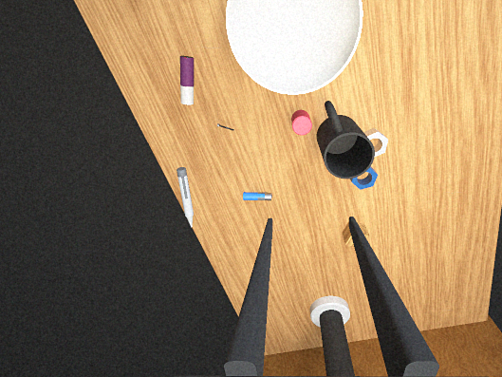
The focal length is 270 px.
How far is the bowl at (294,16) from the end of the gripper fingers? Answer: From the end effector fingertips to the bowl it is 30.0 centimetres.
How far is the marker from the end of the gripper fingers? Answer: From the end effector fingertips to the marker it is 35.2 centimetres.
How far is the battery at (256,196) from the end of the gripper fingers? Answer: From the end effector fingertips to the battery at (256,196) it is 31.0 centimetres.
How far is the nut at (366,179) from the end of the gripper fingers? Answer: From the end effector fingertips to the nut at (366,179) it is 32.1 centimetres.
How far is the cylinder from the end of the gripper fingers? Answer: From the end effector fingertips to the cylinder it is 23.9 centimetres.
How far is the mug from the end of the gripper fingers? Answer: From the end effector fingertips to the mug it is 29.4 centimetres.
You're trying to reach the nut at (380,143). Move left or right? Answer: For alignment with the nut at (380,143), the direction of travel is right.
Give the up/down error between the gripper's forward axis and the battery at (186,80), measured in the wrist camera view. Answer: For the arm to point straight at the battery at (186,80), its up/down shift in the gripper's own frame is 4.2 centimetres up.
